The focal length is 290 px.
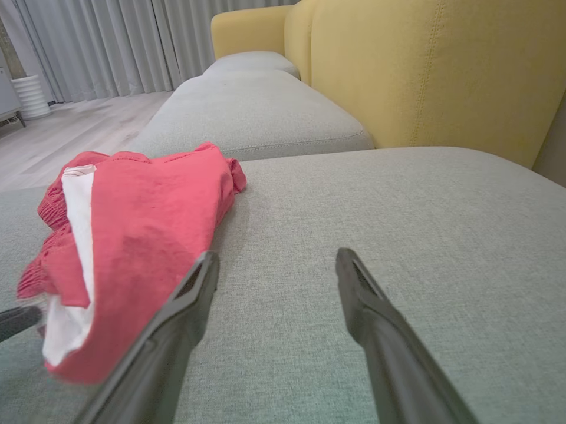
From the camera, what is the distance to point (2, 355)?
0.16m

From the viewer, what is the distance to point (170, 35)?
3.19 m

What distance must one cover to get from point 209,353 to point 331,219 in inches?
6.17

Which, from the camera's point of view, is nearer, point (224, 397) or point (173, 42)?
point (224, 397)

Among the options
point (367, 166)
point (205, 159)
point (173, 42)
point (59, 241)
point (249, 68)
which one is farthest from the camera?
point (173, 42)

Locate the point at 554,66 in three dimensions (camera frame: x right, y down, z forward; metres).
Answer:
(0.471, -0.253, 0.515)

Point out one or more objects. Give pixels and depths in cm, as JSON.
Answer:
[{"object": "garment", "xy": [143, 218], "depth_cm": 20.4}]

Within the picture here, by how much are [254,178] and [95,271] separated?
0.780 feet

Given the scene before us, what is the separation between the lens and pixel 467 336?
168 mm

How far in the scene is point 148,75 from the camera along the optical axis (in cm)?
334.1

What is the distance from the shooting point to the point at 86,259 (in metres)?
0.15

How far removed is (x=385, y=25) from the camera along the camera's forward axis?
625mm

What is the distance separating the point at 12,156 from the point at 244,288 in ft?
7.79

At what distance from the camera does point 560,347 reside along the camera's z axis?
16.0cm

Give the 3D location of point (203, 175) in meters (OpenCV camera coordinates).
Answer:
(-0.072, -0.032, 0.263)

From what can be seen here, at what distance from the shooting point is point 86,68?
3233 millimetres

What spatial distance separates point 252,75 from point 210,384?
123.2cm

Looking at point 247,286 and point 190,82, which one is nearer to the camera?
point 247,286
